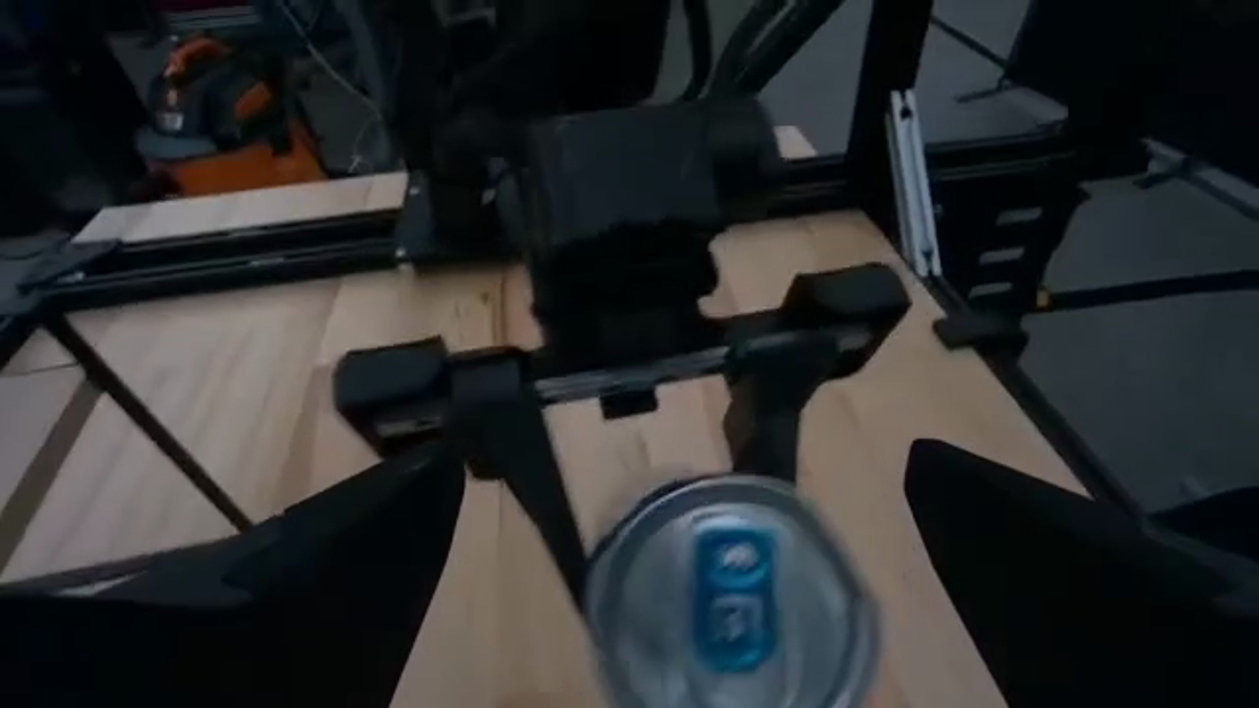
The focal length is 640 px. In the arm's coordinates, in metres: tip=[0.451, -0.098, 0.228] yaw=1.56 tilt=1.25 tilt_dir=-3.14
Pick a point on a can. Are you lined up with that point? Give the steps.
Can: at (728, 606)
Spot straight below the gripper: (692, 542)
Gap right in the picture ≈ 0.006 m
Gap up in the picture ≈ -0.010 m
Picture right, in the arm's axes = (cos(yaw), sin(yaw)) = (cos(1.56), sin(1.56)) = (0.011, 1.000)
Picture up, in the arm's axes = (-sin(yaw), cos(yaw)) = (-1.000, 0.011)
Move = gap right × picture right + gap up × picture up = 0.006 × (0.011, 1.000) + (-0.010) × (-1.000, 0.011) = (0.010, 0.006) m
Goal = tip + move = (0.451, -0.098) + (0.010, 0.006) = (0.461, -0.092) m
Distance to move = √(0.010² + 0.006²) = 0.012 m
Lined up (within 0.02 m)? 0.012 < 0.02, so yes
